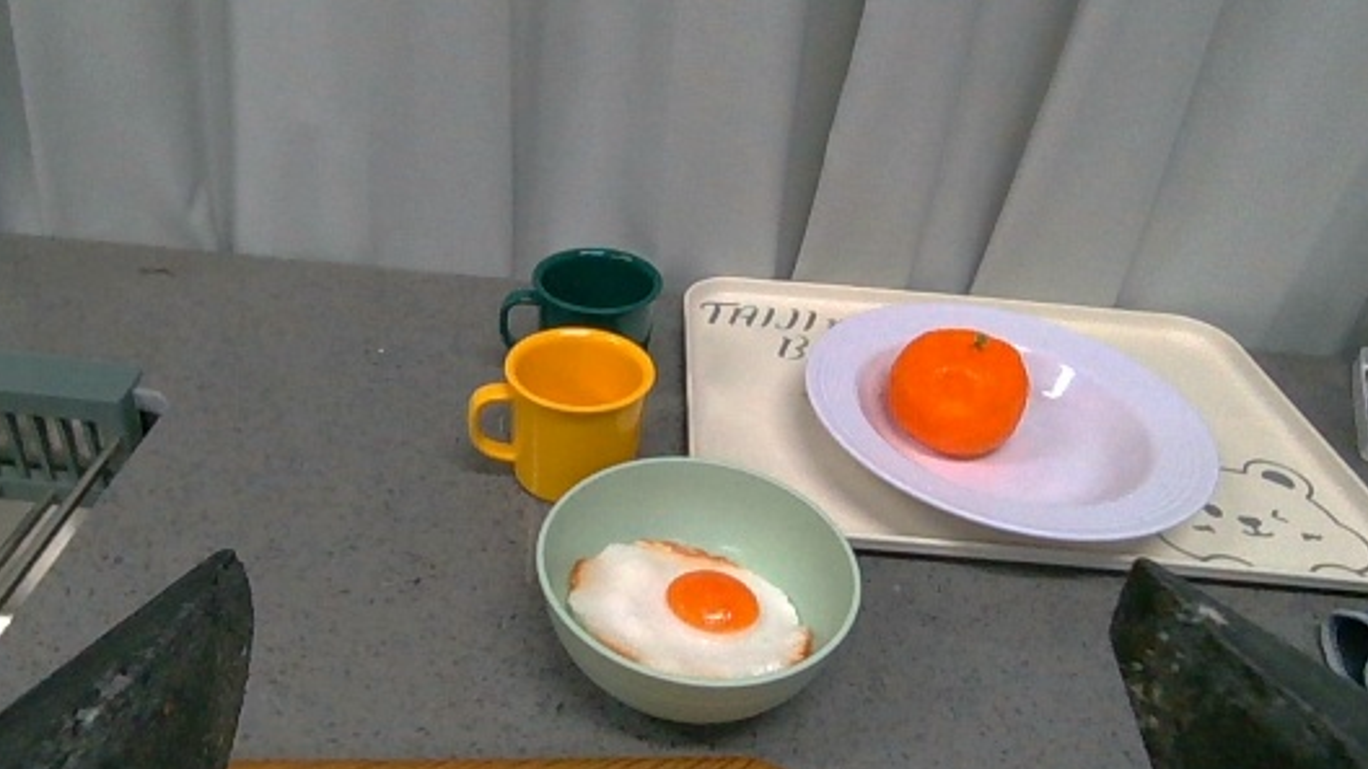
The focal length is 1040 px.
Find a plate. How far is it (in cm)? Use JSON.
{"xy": [1107, 462], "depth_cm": 59.7}
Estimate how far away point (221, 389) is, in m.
0.624
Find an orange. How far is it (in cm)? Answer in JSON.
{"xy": [957, 392], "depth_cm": 56.1}
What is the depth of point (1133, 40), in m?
0.608
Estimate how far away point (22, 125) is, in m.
0.748
